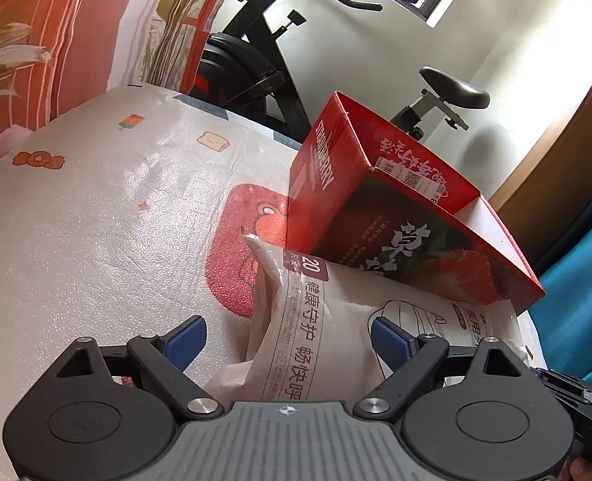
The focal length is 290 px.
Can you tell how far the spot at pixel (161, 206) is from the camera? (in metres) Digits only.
0.242

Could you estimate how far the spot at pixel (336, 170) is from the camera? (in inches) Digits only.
8.8

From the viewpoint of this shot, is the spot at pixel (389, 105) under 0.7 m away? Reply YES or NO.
NO

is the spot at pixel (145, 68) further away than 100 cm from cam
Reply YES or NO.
NO

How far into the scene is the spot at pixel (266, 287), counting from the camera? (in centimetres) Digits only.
16.3

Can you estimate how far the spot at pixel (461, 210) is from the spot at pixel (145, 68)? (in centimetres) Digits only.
61.8

